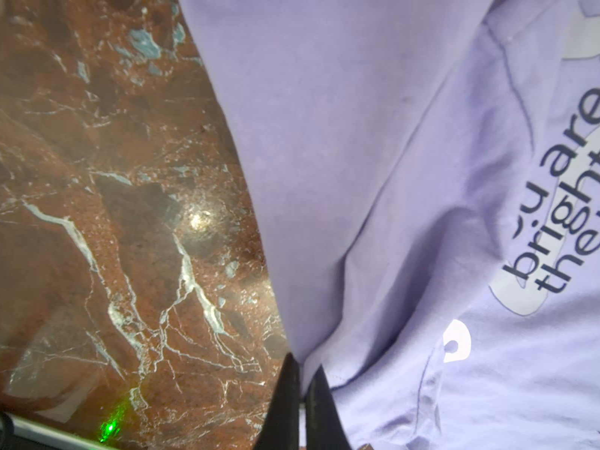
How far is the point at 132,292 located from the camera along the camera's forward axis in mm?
125

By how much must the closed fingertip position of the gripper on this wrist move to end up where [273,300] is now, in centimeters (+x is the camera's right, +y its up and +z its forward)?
(-1.3, 1.5, 3.5)

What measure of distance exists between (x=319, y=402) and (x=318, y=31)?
0.11 metres

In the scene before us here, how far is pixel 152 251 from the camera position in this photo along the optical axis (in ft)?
0.39

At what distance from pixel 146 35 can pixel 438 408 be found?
22.4 centimetres

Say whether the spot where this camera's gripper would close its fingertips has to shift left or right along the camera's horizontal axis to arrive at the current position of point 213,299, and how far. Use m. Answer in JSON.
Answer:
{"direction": "left", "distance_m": 0.044}

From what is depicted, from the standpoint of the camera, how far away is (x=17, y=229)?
0.372ft

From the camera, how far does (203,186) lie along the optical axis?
0.360 feet

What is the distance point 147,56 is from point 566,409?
0.28 meters

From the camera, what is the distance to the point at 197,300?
0.418 feet

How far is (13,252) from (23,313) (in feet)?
0.10

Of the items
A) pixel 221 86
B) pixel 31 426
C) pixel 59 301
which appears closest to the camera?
pixel 221 86

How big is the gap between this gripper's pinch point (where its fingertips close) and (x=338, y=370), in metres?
0.03

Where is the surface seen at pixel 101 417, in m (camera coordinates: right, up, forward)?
(-0.119, -0.108, 0.151)

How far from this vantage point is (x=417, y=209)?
0.11 metres

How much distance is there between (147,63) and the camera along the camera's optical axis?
0.10 meters

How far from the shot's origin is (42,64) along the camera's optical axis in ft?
0.31

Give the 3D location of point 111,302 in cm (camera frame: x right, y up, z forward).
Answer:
(-9.4, -3.6, 12.7)

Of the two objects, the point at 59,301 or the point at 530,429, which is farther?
the point at 530,429

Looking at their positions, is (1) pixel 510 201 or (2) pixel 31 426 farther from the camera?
(2) pixel 31 426

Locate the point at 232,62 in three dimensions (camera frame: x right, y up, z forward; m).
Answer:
(-0.025, 0.057, 0.094)

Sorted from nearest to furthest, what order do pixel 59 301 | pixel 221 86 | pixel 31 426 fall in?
pixel 221 86, pixel 59 301, pixel 31 426

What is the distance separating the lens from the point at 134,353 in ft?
0.45

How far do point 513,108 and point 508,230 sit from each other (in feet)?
0.16

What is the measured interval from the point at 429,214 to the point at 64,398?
218 millimetres

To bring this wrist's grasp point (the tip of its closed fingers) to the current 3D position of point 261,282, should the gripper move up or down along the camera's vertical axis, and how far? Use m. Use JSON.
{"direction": "up", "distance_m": 0.024}

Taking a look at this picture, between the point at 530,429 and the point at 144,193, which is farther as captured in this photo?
the point at 530,429
